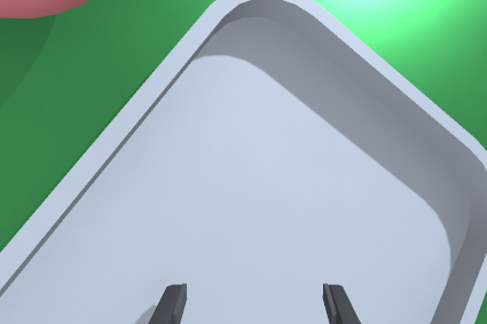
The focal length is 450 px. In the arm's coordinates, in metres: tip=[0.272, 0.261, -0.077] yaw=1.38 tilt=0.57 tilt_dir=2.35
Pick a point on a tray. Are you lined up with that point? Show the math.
Tray: pixel (250, 239)
Where the gripper would land: (242, 288)
Gap right in the picture ≈ 0.002 m
Gap up in the picture ≈ 0.015 m
Picture right, in the arm's axes = (cos(yaw), sin(yaw)) = (cos(1.38), sin(1.38)) = (0.190, 0.982)
Picture up, in the arm's axes = (-sin(yaw), cos(yaw)) = (-0.982, 0.190)
Move = gap right * picture right + gap up * picture up = 0.002 * (0.190, 0.982) + 0.015 * (-0.982, 0.190) = (-0.014, 0.005) m
Goal = tip + move = (0.272, 0.261) + (-0.014, 0.005) = (0.258, 0.266) m
Distance to move = sqrt((-0.014)^2 + 0.005^2) = 0.015 m
Lined up (within 0.02 m)? 0.015 < 0.02, so yes
